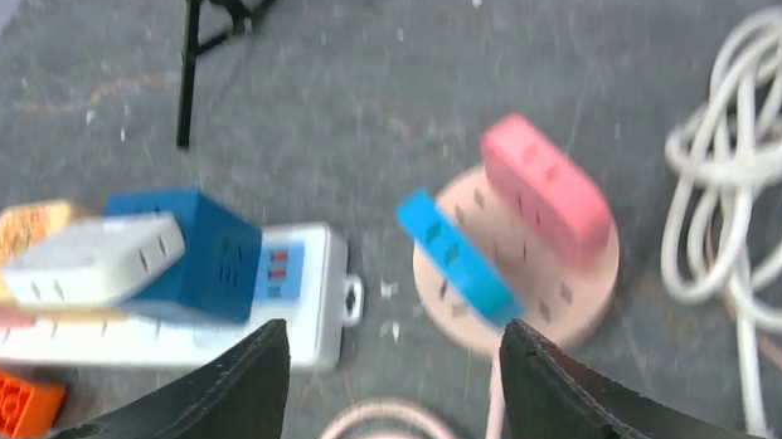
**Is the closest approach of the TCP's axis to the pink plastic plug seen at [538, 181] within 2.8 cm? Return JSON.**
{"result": false}

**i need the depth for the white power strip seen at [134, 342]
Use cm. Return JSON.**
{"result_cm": 32.4}

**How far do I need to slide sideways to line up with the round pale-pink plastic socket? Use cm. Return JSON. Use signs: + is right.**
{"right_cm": 7.8}

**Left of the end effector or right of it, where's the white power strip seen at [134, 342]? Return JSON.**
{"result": "left"}

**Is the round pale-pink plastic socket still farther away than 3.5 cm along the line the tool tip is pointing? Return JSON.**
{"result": true}

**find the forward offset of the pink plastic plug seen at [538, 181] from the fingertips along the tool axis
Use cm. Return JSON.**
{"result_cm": 7.8}

